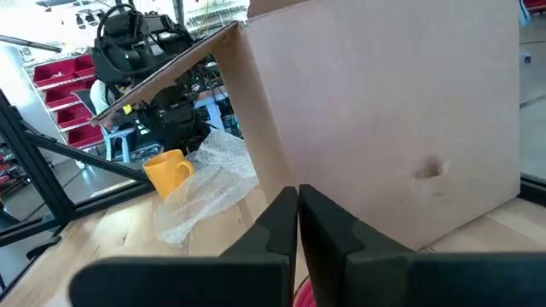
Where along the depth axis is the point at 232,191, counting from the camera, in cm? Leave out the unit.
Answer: 53.1
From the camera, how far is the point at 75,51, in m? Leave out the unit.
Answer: 3.396
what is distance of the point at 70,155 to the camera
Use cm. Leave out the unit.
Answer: 64.1
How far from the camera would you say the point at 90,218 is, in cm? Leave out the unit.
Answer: 66.6
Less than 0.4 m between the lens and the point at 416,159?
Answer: yes
